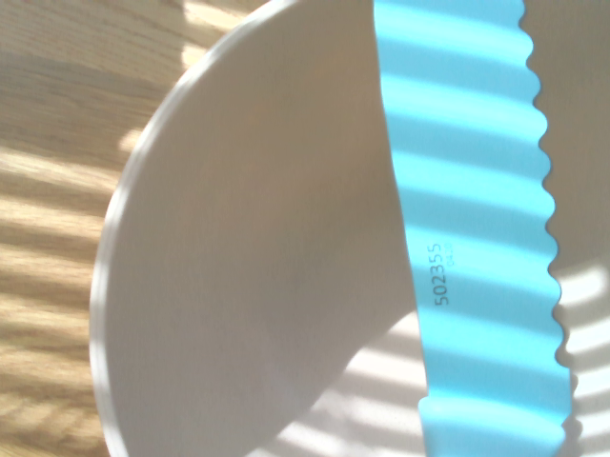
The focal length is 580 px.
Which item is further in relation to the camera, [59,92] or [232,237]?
[59,92]

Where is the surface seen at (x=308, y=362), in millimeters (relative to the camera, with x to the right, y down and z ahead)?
(1, 53, 219)

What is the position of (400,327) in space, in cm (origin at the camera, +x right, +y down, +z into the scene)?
(3.7, 4.1, 22.9)

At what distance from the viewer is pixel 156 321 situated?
0.162m

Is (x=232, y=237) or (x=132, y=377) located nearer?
(x=132, y=377)

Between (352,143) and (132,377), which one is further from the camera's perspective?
(352,143)

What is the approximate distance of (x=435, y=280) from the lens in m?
0.138

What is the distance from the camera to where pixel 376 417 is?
224 millimetres

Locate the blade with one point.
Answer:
(471, 229)

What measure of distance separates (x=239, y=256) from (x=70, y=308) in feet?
0.264

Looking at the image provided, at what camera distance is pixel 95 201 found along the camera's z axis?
0.233m

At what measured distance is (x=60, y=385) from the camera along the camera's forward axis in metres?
0.229

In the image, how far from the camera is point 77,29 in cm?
23.6

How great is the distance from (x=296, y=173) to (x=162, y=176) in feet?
0.206

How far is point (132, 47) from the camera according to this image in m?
0.237

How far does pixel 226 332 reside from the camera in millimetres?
195

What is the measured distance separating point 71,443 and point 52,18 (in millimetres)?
170

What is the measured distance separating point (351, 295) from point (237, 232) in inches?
2.25
